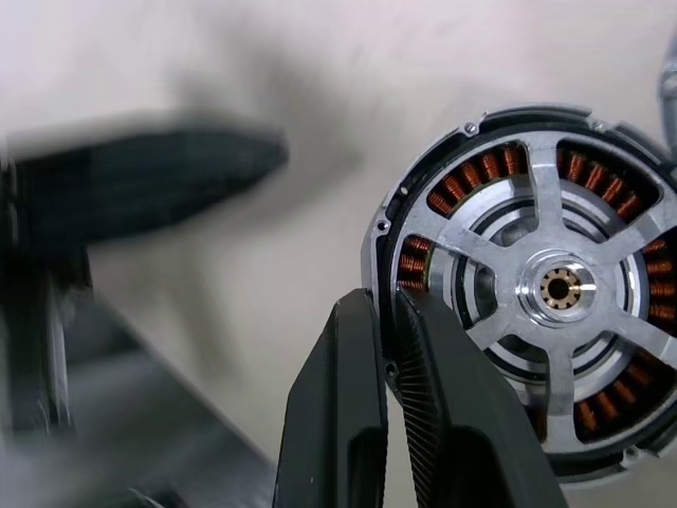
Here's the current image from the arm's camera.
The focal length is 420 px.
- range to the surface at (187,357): 6 inches
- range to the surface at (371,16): 7 inches
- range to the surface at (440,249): 4 inches
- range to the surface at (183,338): 6 inches
